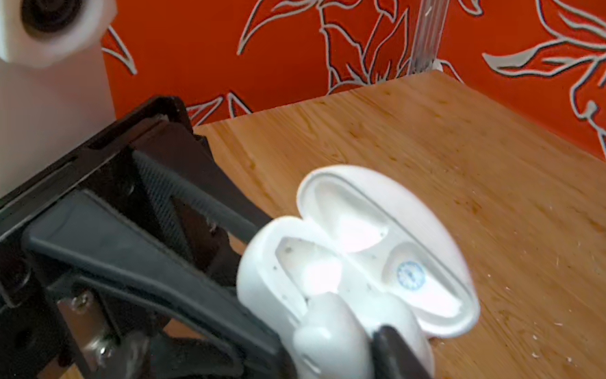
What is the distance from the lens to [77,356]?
0.152m

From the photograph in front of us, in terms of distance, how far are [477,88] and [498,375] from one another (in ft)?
1.813

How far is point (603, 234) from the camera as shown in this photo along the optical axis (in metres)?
0.567

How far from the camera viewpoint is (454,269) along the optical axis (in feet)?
0.363

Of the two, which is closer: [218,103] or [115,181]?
[115,181]

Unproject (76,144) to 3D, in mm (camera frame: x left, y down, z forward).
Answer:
(83, -16, 161)

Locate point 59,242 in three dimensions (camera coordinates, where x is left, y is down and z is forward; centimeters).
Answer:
(6.8, 1.3, 12.7)

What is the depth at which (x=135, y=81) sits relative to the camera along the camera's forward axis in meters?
0.622

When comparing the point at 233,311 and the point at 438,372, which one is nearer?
the point at 233,311

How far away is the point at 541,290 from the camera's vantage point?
495mm

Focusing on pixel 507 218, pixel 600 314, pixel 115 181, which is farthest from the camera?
pixel 507 218

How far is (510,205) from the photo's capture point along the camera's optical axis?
1.933 feet

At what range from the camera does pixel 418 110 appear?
74.6 centimetres

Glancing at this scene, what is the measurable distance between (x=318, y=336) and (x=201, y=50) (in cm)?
61.3

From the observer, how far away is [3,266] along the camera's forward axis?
0.128 m

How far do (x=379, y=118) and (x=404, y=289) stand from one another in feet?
2.048

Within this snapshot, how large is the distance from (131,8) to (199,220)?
1.625 feet

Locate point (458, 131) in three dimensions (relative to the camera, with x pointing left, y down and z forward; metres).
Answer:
(-0.228, -0.087, 0.708)

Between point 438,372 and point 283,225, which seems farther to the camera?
point 438,372

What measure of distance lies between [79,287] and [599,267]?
538 mm

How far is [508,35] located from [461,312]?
770 millimetres

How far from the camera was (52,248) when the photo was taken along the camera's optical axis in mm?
126

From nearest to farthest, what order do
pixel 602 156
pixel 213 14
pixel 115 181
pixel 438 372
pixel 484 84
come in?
1. pixel 115 181
2. pixel 438 372
3. pixel 213 14
4. pixel 602 156
5. pixel 484 84
